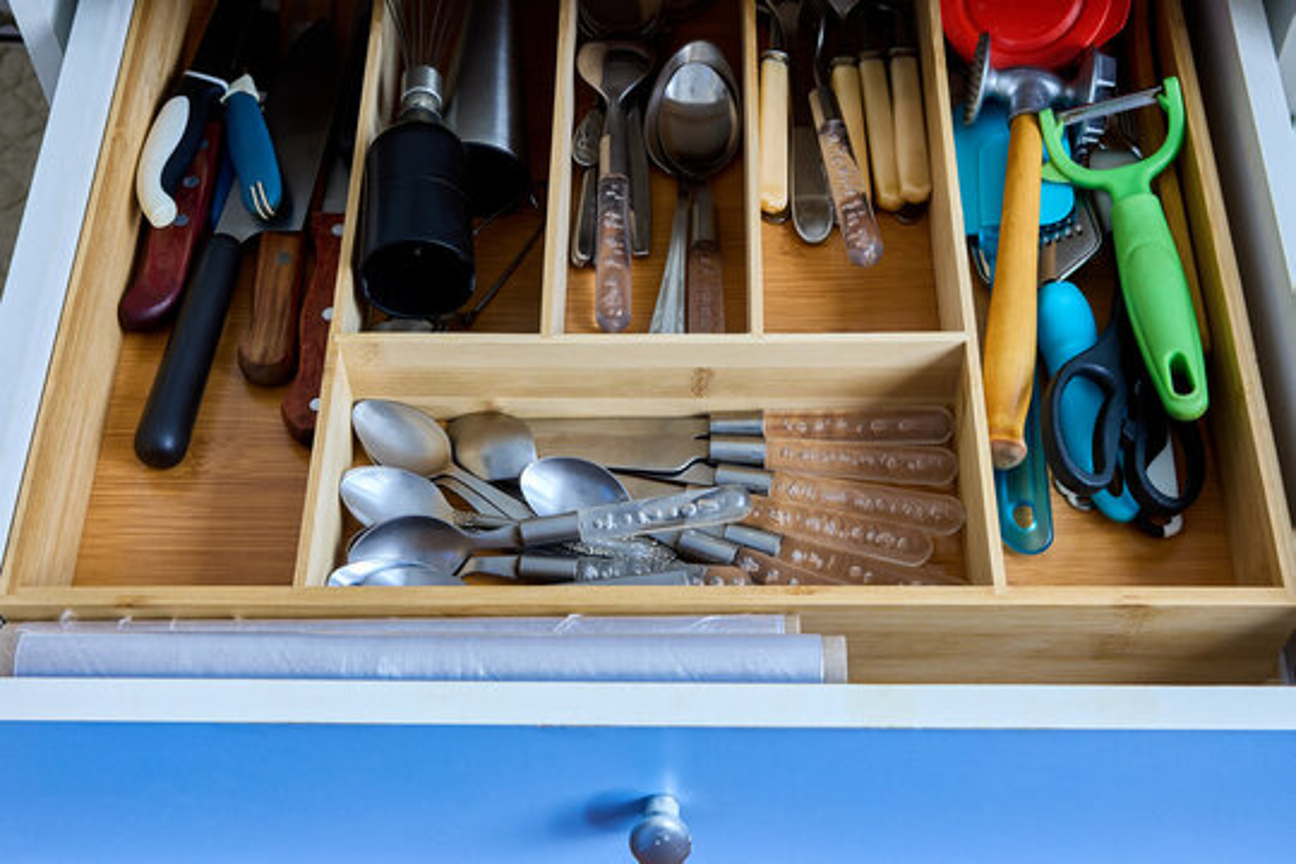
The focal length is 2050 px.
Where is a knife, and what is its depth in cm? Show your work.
Pixel: (226, 243)
Edge pixels: (145, 459), (327, 22)
Size in the image = √((327 − 145)² + (459 − 22)²) = 473 px
Physical size ≈ 23.9 cm
Distance from the camera = focal length × physical size ÷ size in the image = 2050 × 23.9 ÷ 473 = 103.6 cm
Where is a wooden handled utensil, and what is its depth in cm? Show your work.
Pixel: (1023, 231)
Edge pixels: (999, 466), (1033, 68)
Size in the image = √((1033 − 999)² + (466 − 68)²) = 399 px
Physical size ≈ 19.3 cm
Distance from the camera = focal length × physical size ÷ size in the image = 2050 × 19.3 ÷ 399 = 99.2 cm
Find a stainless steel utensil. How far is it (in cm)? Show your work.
Pixel: (418, 447)
Edge pixels: (354, 406), (529, 514)
Size in the image = √((529 − 354)² + (514 − 406)²) = 206 px
Physical size ≈ 10.0 cm
Distance from the camera = focal length × physical size ÷ size in the image = 2050 × 10.0 ÷ 206 = 99.5 cm
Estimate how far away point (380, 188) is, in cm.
99.3
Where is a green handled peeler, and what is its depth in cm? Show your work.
Pixel: (1146, 250)
Edge pixels: (1107, 102), (1189, 418)
Size in the image = √((1189 − 1107)² + (418 − 102)²) = 326 px
Physical size ≈ 15.4 cm
Distance from the camera = focal length × physical size ÷ size in the image = 2050 × 15.4 ÷ 326 = 96.8 cm
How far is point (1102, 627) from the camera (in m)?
0.920
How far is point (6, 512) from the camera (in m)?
0.932
